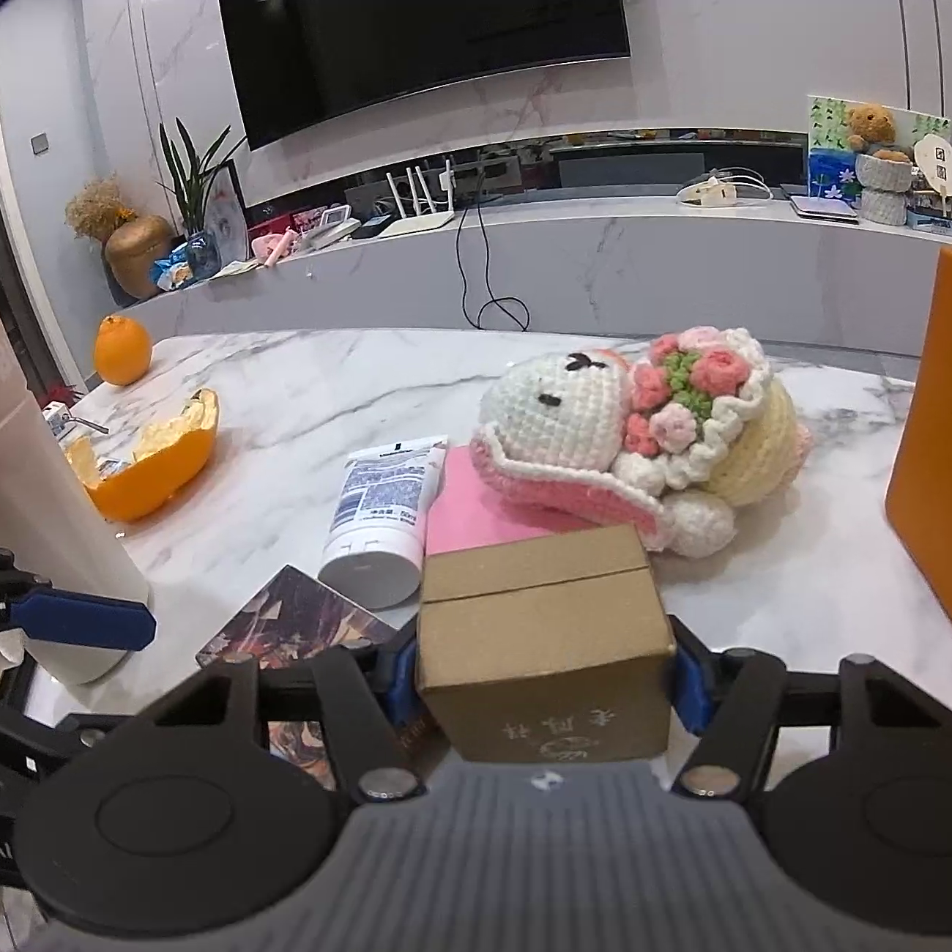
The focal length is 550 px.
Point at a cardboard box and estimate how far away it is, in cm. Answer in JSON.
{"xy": [545, 642], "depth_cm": 10.7}
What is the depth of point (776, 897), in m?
0.038
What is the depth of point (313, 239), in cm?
140.8
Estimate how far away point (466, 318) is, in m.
1.358
